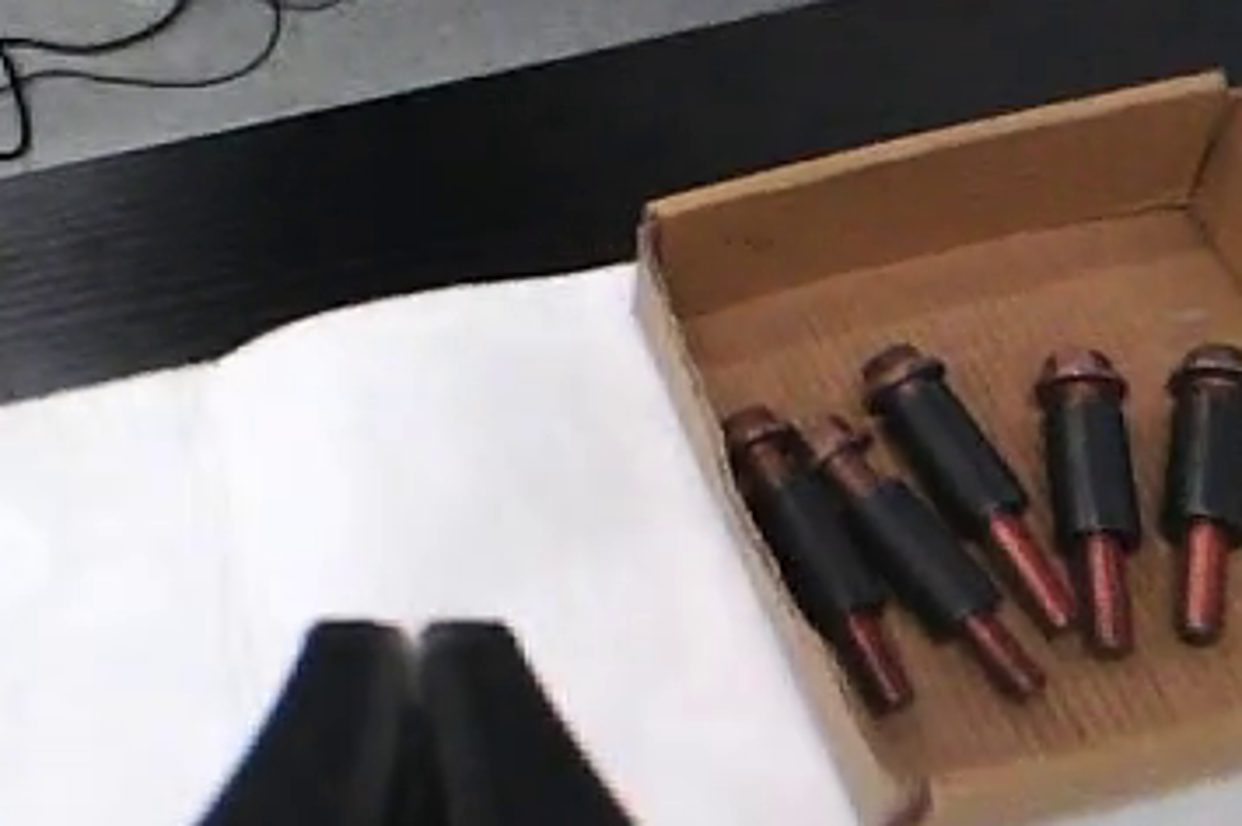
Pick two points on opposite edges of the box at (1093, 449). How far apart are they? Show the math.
Physical span ≈ 16.2 cm
Opposite edges: (1006, 121), (1182, 780)
Span in pixels = √((1182 − 1006)² + (780 − 121)²) = 682 px
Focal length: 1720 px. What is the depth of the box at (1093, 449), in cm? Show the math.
Distance = focal length × physical span / span in pixels = 1720 × 16.2 / 682 = 40.9 cm
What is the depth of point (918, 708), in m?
0.36
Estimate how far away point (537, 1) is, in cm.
153.7
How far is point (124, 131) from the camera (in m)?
1.49
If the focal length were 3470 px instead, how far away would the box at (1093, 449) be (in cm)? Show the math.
Distance = focal length × physical span / span in pixels = 3470 × 16.2 / 682 = 82.4 cm
